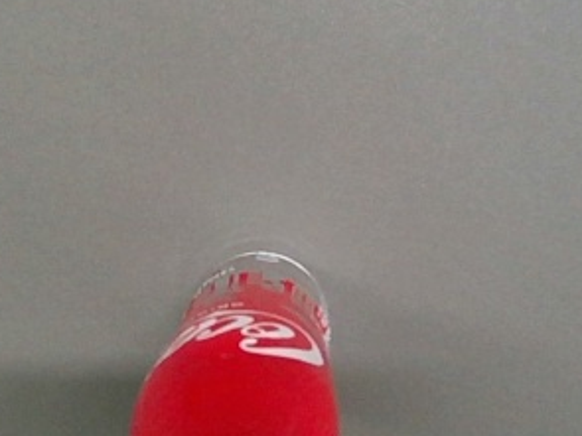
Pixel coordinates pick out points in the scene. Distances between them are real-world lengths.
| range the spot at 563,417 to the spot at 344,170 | 13.3 cm. |
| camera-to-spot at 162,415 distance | 15.6 cm. |
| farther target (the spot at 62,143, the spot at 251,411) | The spot at 62,143. |
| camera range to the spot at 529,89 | 28.4 cm. |
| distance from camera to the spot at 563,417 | 30.4 cm. |
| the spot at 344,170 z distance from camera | 28.8 cm. |
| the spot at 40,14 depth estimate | 27.8 cm. |
